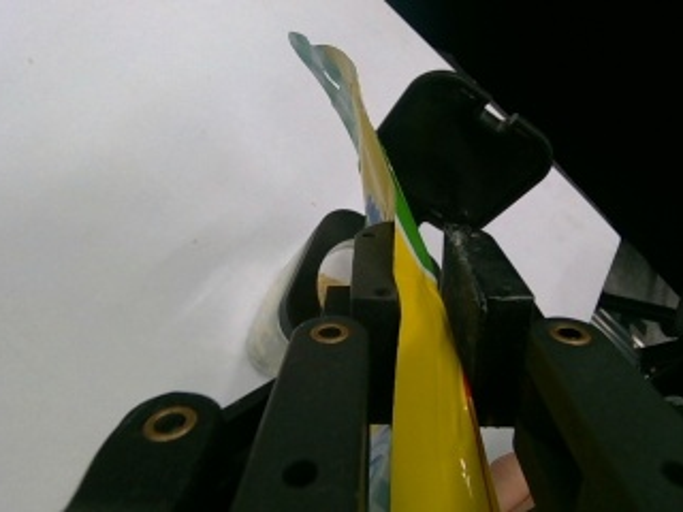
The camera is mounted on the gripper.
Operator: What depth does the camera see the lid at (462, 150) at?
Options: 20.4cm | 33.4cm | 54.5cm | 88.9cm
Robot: 20.4cm
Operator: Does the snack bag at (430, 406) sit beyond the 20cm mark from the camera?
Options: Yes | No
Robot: No
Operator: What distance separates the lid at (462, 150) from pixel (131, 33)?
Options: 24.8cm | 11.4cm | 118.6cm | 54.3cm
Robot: 24.8cm
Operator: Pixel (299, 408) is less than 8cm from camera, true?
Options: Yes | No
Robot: Yes
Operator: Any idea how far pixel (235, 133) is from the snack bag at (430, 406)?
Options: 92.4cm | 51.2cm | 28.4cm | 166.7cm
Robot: 28.4cm
